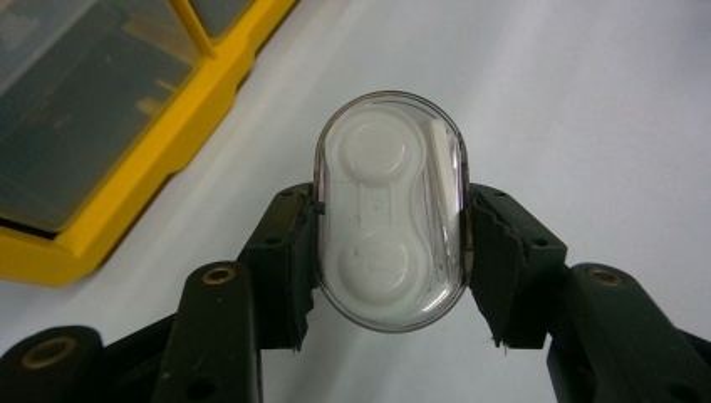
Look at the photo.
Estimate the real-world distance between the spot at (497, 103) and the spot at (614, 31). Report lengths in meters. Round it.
0.10 m.

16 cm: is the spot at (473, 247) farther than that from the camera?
Nope.

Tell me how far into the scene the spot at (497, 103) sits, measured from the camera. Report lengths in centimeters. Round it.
21 cm.

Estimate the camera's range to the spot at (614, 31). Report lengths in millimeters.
225 mm.

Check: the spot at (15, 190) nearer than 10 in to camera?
Yep.

